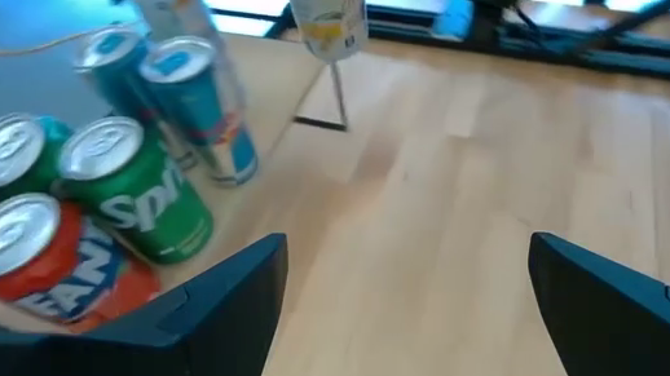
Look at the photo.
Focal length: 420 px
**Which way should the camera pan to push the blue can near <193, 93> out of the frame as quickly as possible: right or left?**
right

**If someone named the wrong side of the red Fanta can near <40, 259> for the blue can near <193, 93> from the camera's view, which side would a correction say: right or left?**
right

